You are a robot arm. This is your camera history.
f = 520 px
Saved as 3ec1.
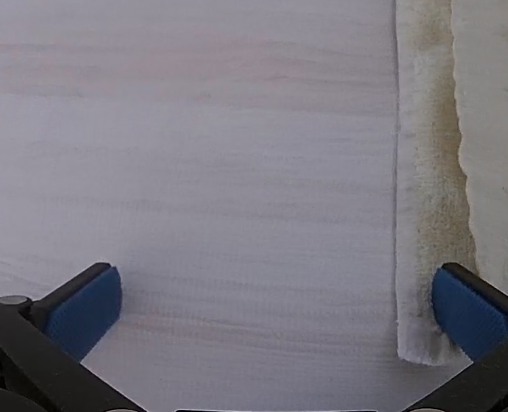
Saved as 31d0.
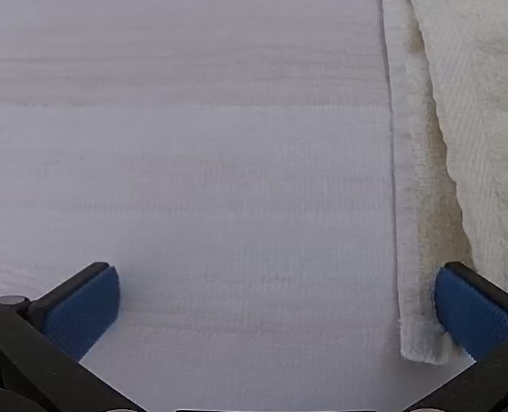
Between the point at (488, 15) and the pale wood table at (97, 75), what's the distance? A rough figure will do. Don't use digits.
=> eighteen centimetres
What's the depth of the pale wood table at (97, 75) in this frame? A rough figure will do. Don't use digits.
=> twenty-one centimetres
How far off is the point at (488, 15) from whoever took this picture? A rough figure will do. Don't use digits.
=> twenty-one centimetres
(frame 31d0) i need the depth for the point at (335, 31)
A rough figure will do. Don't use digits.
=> twenty-one centimetres
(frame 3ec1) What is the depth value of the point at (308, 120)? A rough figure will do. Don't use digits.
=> nineteen centimetres
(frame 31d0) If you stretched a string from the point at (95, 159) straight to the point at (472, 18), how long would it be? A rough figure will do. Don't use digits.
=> seventeen centimetres
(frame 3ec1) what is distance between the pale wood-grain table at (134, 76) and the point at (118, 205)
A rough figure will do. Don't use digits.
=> six centimetres
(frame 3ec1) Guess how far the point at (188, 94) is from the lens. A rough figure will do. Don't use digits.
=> twenty centimetres
